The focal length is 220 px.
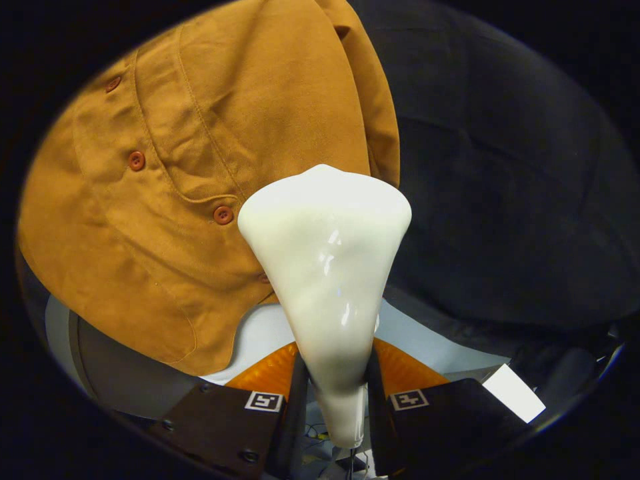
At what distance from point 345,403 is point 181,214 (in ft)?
0.54

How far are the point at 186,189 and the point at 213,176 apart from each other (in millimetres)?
19

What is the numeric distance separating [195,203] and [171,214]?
19 mm

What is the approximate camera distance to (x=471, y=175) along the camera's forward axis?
0.36 meters

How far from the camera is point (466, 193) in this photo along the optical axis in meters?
0.38

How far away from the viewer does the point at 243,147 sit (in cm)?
11.5

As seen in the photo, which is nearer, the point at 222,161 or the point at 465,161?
the point at 222,161

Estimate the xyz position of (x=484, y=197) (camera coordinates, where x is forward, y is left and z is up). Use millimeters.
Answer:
(354, -339, 109)

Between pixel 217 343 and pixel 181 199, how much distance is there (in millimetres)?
152

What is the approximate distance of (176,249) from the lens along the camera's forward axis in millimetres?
124

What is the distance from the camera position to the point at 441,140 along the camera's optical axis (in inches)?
14.60

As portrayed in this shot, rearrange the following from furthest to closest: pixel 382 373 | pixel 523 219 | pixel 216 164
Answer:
pixel 523 219 → pixel 216 164 → pixel 382 373

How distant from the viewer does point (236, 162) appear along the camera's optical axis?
11.8 centimetres

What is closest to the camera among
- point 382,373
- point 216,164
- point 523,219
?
point 382,373

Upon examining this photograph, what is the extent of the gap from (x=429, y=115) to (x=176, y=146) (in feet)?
1.60

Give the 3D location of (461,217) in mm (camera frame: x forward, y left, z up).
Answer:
(405, -308, 60)

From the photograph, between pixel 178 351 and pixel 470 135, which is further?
pixel 470 135

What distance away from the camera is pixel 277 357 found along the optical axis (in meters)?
0.11

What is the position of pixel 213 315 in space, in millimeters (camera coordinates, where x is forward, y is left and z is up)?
(162, 93, -73)

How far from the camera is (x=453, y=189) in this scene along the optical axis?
399 mm

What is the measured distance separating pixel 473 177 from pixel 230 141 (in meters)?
0.46

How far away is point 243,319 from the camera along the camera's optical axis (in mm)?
185

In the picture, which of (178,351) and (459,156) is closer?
(178,351)
